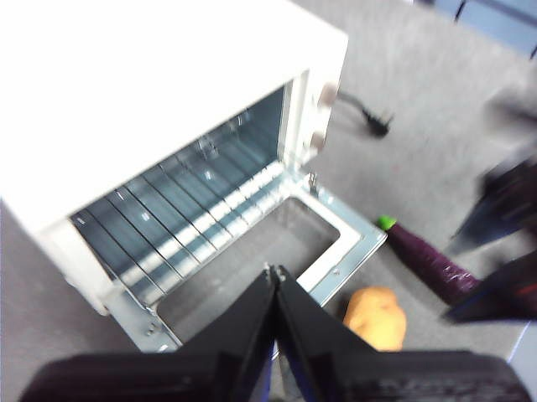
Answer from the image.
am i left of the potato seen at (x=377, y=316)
yes

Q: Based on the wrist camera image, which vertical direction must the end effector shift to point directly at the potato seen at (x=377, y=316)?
down

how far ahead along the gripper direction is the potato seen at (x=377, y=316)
22.5 centimetres

